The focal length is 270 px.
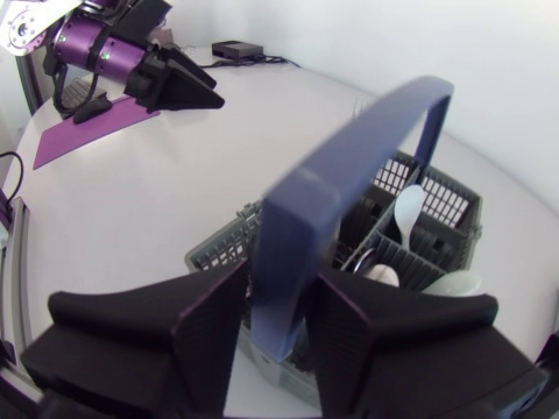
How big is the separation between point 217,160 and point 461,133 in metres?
0.580

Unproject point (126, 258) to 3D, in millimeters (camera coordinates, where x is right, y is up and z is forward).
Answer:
(-185, -62, 279)

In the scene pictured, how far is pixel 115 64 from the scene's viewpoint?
0.194 meters

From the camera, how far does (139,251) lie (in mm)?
289

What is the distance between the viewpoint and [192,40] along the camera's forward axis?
4.767 feet

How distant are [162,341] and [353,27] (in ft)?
2.769

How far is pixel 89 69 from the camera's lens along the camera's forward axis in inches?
7.42

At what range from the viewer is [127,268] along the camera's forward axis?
270 millimetres

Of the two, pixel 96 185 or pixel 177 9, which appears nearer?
pixel 96 185

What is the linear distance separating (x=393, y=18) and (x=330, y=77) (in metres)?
0.314

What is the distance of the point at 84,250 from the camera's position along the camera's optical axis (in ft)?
0.915

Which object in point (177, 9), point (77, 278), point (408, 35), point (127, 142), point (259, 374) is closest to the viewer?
point (259, 374)

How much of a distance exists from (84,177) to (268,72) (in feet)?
2.158

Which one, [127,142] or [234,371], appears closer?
[234,371]

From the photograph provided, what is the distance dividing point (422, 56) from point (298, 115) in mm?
369

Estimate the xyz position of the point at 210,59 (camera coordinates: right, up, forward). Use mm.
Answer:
(-286, 614, 940)

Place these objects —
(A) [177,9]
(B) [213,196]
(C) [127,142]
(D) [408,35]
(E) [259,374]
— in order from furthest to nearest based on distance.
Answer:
(A) [177,9]
(D) [408,35]
(C) [127,142]
(B) [213,196]
(E) [259,374]

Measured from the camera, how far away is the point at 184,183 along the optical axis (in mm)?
382

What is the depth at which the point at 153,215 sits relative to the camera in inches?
13.07

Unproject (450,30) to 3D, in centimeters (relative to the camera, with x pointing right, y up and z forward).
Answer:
(40.6, 41.4, 41.9)

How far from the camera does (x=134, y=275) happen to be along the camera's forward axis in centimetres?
26.6

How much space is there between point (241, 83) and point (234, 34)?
626 mm

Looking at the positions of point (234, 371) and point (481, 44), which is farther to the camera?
point (481, 44)
